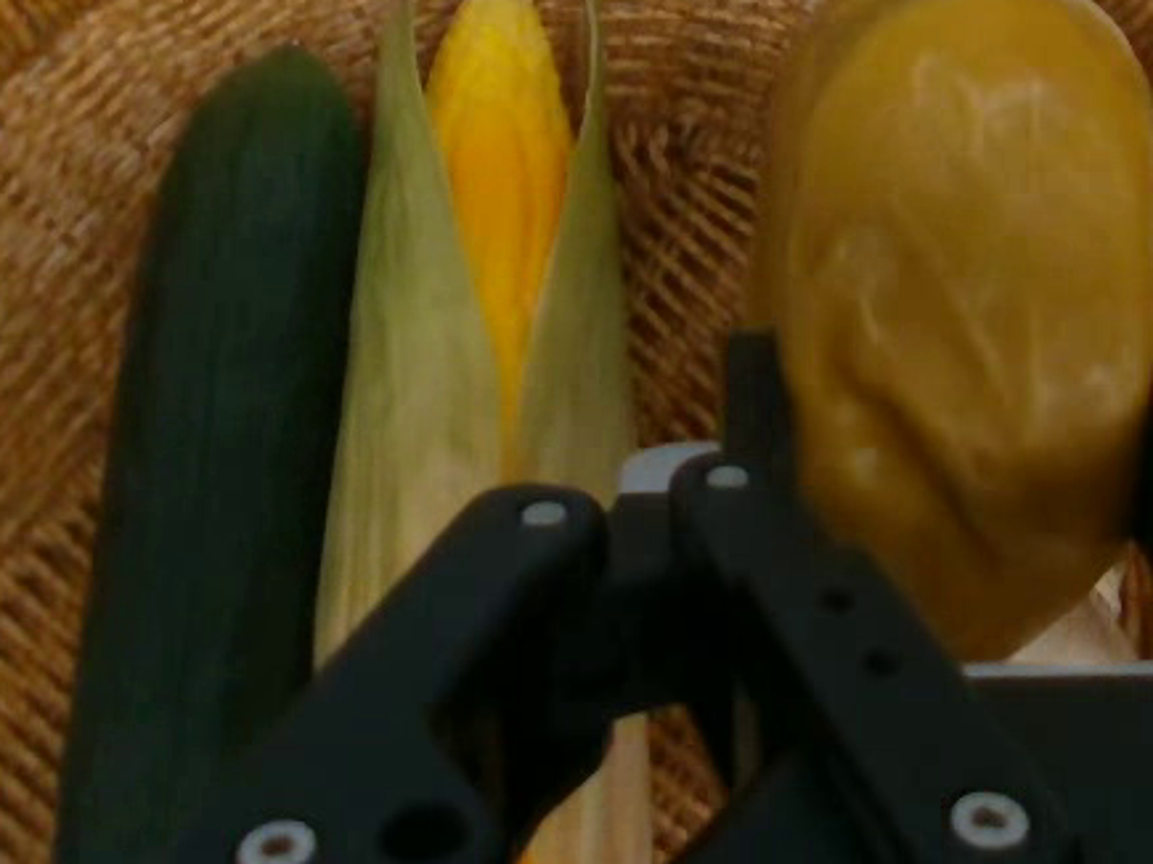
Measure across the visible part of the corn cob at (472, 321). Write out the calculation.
Actual size ~ 4.3 cm
Endpoints: (354, 308), (623, 339)
Apparent size = sqrt((623 - 354)**2 + (339 - 308)**2) = 271 px
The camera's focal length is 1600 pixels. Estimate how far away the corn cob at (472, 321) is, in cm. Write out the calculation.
Depth = focal length * actual size / apparent size = 1600 * 4.3 / 271 = 25.4 cm
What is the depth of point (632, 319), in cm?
29.6
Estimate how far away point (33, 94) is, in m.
0.273
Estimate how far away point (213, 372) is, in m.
0.260
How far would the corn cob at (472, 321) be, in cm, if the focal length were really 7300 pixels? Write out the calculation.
Depth = focal length * actual size / apparent size = 7300 * 4.3 / 271 = 115.8 cm
